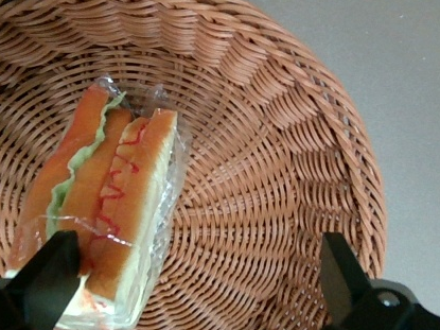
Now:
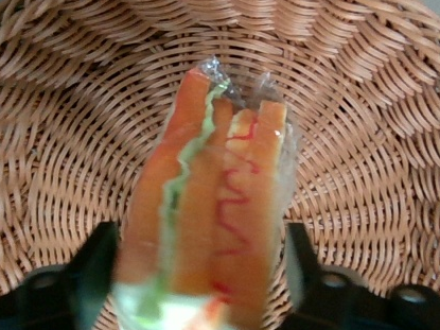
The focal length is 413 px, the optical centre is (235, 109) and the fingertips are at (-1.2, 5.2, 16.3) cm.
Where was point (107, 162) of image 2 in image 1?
[23, 176]
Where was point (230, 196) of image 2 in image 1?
[110, 193]
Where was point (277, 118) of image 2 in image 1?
[165, 123]
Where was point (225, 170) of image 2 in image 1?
[110, 172]
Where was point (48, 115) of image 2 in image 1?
out of view
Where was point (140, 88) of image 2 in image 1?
[48, 106]
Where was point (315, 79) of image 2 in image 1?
[203, 86]
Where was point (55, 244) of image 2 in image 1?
out of view
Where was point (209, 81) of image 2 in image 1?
[106, 95]
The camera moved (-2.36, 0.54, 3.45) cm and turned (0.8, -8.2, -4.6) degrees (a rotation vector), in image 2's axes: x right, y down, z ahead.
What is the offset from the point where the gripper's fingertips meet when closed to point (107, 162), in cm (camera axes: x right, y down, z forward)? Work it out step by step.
In image 1: (23, 176)
Lens distortion: small, but the point shifts too little to triangulate reliably
Depth by eye ≈ 22.5 cm
Right of the camera = (x - centre x) * depth / focal length = (107 - 235) * 22.5 / 413 = -7.0 cm
Down from the camera = (y - centre y) * depth / focal length = (162 - 109) * 22.5 / 413 = 2.9 cm
From the fingertips = (right, down, depth) - fingertips = (-7.0, 2.9, 22.5) - (-1.2, 5.2, 16.3) = (-5.8, -2.3, 6.2) cm
Would the fingertips close on that exact spot? no
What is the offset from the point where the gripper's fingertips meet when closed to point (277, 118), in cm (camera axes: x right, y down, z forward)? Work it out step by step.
In image 1: (165, 123)
Lens distortion: small
Corrected for the turn = (165, 123) rotated by (-0.8, 8.2, 4.6) degrees = (224, 125)
Disparity in x = 224 - 277 = -53 px
Pixels from centre = 224 - 235 = -11 px
Depth = (focal length * move right - pixels from centre * move ahead) / disparity = (413 * (-2.36) - (-11) * 3.45) / (-53) = (-974.68 - (-37.95)) / (-53) = -936.73 / (-53) = 17.7 cm
Right of the camera = (x - centre x) * depth / focal length = (277 - 235) * 17.7 / 413 = 1.8 cm
Down from the camera = (y - centre y) * depth / focal length = (118 - 109) * 17.7 / 413 = 0.4 cm
From the fingertips = (right, down, depth) - fingertips = (1.8, 0.4, 17.7) - (-1.2, 5.2, 16.3) = (3.0, -4.8, 1.4) cm
Would the fingertips close on that exact spot? no
